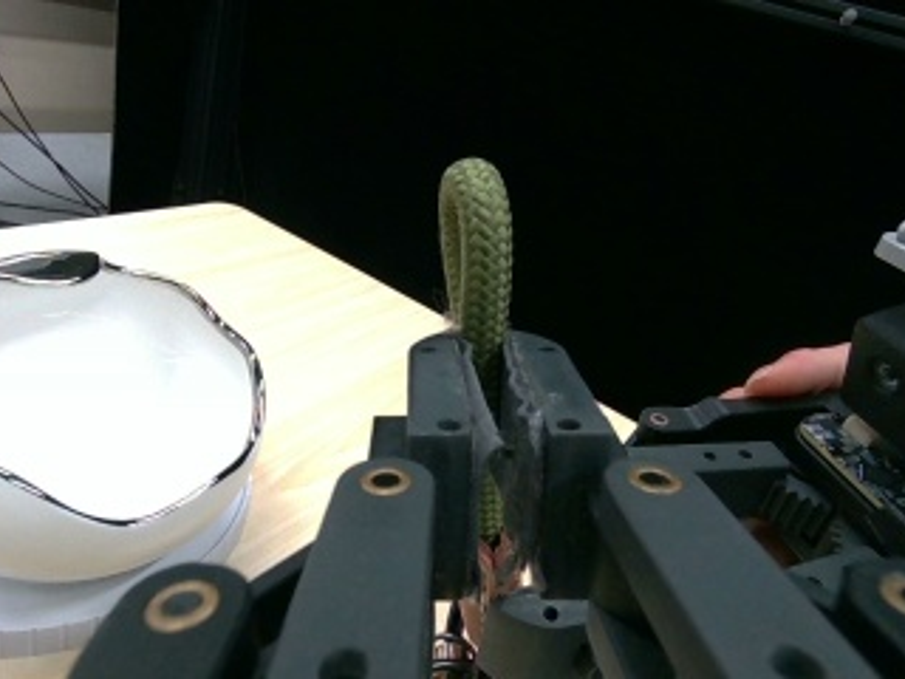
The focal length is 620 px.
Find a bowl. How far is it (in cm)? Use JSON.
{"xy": [69, 422], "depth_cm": 27.3}
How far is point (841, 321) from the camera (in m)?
0.832
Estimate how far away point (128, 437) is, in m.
0.283
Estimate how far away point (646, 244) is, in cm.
94.6
